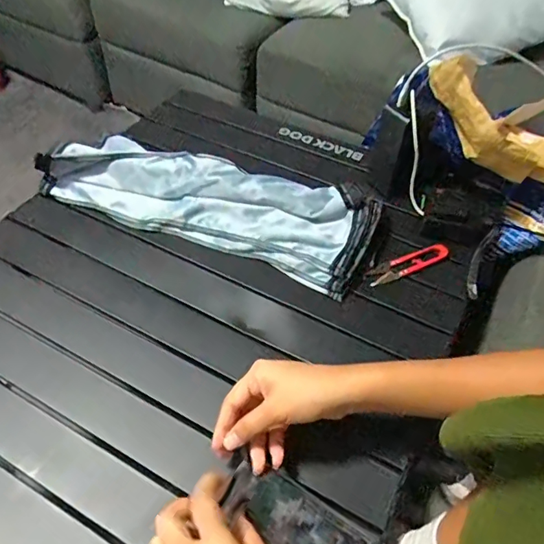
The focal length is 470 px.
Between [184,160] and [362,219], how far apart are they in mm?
261

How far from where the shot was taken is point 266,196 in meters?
0.630

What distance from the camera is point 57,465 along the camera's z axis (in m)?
0.436

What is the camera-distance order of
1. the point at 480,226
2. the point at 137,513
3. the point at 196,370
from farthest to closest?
the point at 480,226 → the point at 196,370 → the point at 137,513

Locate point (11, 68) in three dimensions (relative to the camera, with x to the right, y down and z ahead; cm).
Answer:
(-88.0, -68.5, 158.8)

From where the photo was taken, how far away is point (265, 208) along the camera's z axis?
632mm

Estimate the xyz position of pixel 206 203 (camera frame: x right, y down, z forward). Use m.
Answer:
(-0.089, -0.093, 0.634)

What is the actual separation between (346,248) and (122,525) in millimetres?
380

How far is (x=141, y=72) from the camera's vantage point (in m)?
1.420

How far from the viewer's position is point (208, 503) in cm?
34.0

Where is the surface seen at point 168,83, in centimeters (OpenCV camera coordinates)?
(-31.0, -56.3, 140.3)

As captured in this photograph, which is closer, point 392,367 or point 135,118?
point 392,367

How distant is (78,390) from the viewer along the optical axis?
0.487m

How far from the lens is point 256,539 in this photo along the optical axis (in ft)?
1.177

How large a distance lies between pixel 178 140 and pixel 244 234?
101.4 centimetres

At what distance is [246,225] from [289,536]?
0.368 meters

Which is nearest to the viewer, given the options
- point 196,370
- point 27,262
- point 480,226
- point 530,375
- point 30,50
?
point 530,375

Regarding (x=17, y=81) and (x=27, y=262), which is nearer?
(x=27, y=262)

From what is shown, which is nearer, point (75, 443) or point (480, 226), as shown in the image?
point (75, 443)

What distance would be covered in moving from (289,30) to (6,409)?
0.912 meters

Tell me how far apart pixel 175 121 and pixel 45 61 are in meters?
0.491

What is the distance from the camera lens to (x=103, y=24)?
1.386 metres

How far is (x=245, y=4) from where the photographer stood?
118.2 cm
